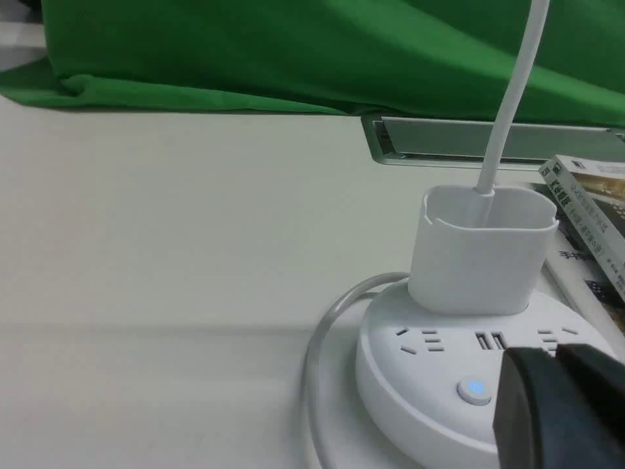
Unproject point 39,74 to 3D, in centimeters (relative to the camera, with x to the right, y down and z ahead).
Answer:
(-28.6, -16.8, 63.0)

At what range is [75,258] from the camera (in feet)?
1.267

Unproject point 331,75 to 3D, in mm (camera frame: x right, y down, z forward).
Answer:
(19, -159, 590)

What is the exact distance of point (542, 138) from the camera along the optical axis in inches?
23.00

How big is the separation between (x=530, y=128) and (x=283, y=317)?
38.4 centimetres

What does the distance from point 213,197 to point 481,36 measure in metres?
0.323

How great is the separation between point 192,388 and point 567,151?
0.432m

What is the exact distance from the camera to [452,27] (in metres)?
0.581

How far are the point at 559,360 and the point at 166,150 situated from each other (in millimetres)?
454

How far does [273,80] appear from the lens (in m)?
0.593

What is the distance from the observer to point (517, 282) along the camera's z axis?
0.290 m

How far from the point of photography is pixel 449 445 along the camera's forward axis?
244 mm

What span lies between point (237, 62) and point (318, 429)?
16.03 inches

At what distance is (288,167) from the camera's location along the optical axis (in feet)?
1.650

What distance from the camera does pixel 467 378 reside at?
0.265 metres

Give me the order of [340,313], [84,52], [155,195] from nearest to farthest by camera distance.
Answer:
[340,313]
[155,195]
[84,52]

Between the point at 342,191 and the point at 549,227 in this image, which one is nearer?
the point at 549,227

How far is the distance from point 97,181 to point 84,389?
21.4cm

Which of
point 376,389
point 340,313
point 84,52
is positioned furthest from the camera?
point 84,52

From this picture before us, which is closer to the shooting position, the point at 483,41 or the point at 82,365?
the point at 82,365

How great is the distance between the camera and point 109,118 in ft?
1.844

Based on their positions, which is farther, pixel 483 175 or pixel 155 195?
pixel 155 195

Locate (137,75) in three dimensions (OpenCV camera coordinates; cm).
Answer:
(-17.1, -15.5, 58.4)
